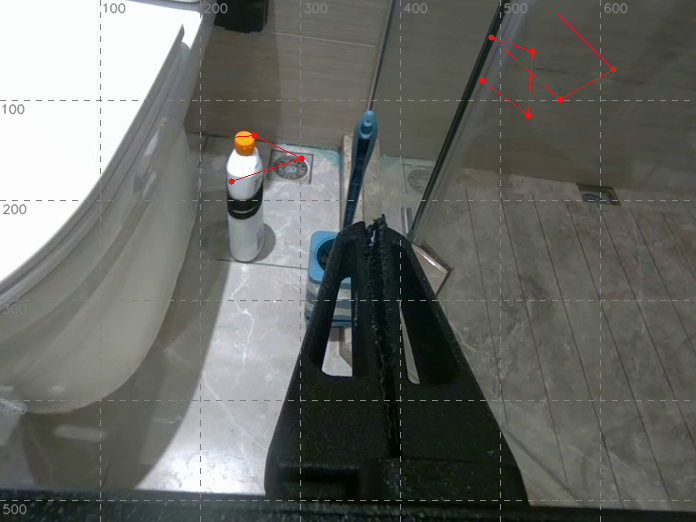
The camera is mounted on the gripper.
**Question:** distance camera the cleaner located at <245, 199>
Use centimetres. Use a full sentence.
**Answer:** The range from the camera to the cleaner located at <245, 199> is 77.3 cm.

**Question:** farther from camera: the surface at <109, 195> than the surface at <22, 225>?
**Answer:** Yes.

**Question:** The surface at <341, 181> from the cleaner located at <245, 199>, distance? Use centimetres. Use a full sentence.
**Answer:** The Euclidean distance from the surface at <341, 181> to the cleaner located at <245, 199> measures 33.9 cm.

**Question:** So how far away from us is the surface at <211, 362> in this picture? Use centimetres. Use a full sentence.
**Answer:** The distance between the lens and the surface at <211, 362> is 77.6 cm.

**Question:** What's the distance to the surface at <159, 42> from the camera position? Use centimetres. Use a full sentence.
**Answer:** The range from the camera to the surface at <159, 42> is 54.6 cm.

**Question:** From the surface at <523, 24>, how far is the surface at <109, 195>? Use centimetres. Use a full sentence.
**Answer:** Taking depth into account, the surface at <523, 24> and the surface at <109, 195> are 39.3 cm apart.

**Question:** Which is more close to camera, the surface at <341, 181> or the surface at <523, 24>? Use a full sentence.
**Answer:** Out of the surface at <341, 181> and the surface at <523, 24>, closest to the camera is the surface at <523, 24>.

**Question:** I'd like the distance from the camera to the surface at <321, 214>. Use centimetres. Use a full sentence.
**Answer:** The surface at <321, 214> has a depth from the camera of 100.9 cm.

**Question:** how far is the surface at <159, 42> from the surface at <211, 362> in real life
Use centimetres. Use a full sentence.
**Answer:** The surface at <211, 362> and the surface at <159, 42> sit about 49.1 cm from each other.

